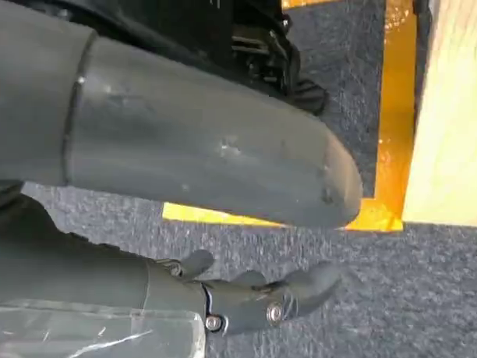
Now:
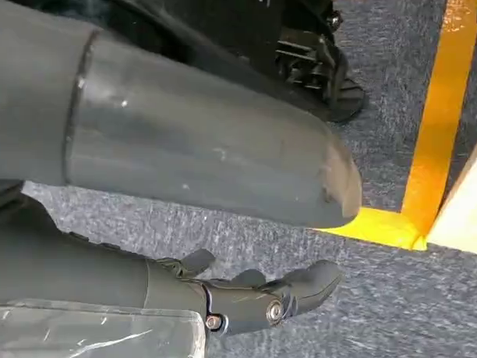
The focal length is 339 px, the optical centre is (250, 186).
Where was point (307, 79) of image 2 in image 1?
[264, 71]
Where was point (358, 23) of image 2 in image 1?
[309, 29]
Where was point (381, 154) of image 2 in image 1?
[348, 145]
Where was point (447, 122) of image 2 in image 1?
[403, 107]
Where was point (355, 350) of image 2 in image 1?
[351, 336]
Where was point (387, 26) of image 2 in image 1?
[336, 27]
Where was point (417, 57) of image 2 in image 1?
[367, 52]
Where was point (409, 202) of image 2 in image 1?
[380, 186]
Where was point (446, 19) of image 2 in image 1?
[388, 16]
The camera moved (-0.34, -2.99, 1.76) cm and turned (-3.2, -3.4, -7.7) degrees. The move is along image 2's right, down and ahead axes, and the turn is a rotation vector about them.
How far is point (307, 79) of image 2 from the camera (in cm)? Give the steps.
Match in image 1: (264, 71)
Lens distortion: small
With the camera's turn undone = (264, 71) rotated by (3.2, 3.4, 7.7) degrees = (302, 53)
Shift in y = 53 - 79 = -26 px
Pixels from centre = 53 - 186 = -133 px
Depth = (focal length * move down - pixels from centre * move ahead) / shift = (339 * (-2.99) - (-133) * 1.76) / (-26) = (-1013.61 - (-234.08)) / (-26) = -779.53 / (-26) = 30.0 cm
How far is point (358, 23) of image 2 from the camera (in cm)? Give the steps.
Match in image 1: (309, 29)
Lens distortion: small
With the camera's turn undone = (309, 29) rotated by (3.2, 3.4, 7.7) degrees = (355, 14)
Shift in y = 14 - 23 = -9 px, too small to triangulate
Depth by eye ~ 78.5 cm
